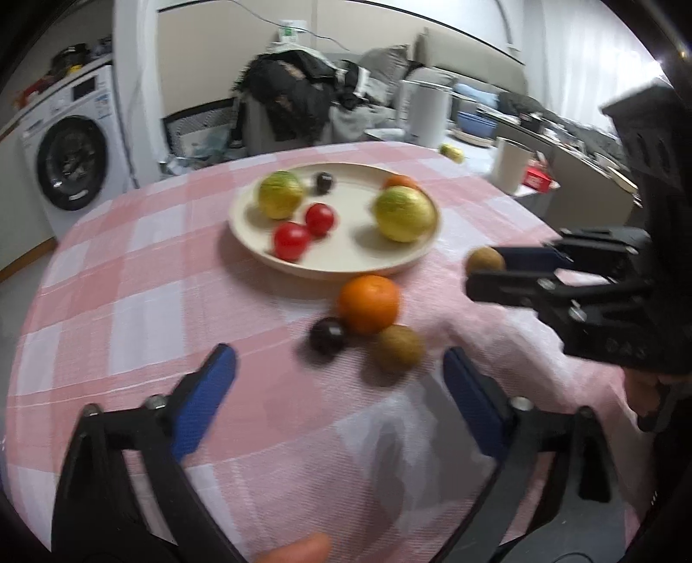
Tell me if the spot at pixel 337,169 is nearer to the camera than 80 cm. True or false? true
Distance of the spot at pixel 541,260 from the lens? approximately 13.6 cm
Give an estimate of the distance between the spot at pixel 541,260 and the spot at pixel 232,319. approximately 22.0 cm
